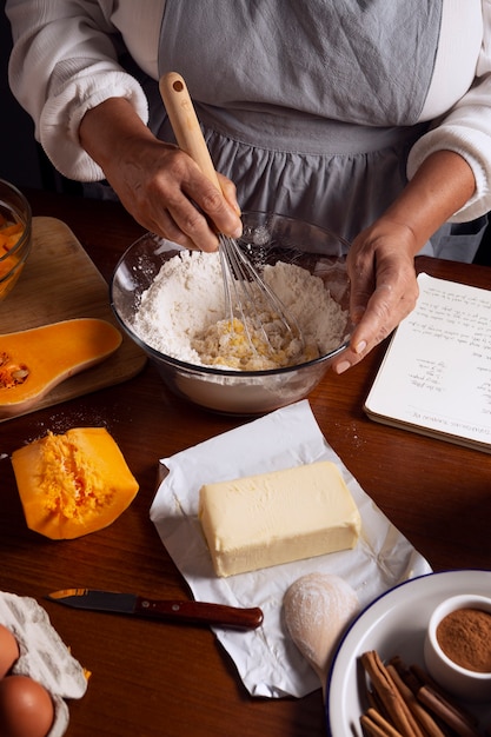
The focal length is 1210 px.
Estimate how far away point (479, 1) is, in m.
1.107
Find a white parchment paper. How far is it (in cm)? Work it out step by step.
Pixel: (271, 584)
Edge pixels: (231, 431), (318, 685)
Span in pixels = sqrt((318 - 231)^2 + (685 - 431)^2) = 268 px
Real span ≈ 21.1 cm
Distance = focal length * real span / span in pixels = 1210 * 21.1 / 268 = 95.3 cm
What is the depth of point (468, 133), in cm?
110.0
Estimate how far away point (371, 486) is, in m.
0.999
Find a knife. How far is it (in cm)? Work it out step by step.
Pixel: (159, 608)
Edge pixels: (48, 593), (260, 619)
Span in pixels = sqrt((260 - 48)^2 + (619 - 593)^2) = 214 px
Real span ≈ 15.9 cm
Distance = focal length * real span / span in pixels = 1210 * 15.9 / 214 = 89.9 cm
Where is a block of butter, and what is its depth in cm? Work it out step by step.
Pixel: (278, 517)
Edge pixels: (203, 530), (355, 504)
Span in pixels = sqrt((355 - 203)^2 + (530 - 504)^2) = 154 px
Real span ≈ 11.9 cm
Distance = focal length * real span / span in pixels = 1210 * 11.9 / 154 = 93.5 cm
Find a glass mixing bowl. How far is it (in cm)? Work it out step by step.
Pixel: (261, 253)
Edge pixels: (144, 350), (344, 272)
Span in pixels = sqrt((344 - 144)^2 + (350 - 272)^2) = 215 px
Real span ≈ 19.4 cm
Distance = focal length * real span / span in pixels = 1210 * 19.4 / 215 = 109.2 cm
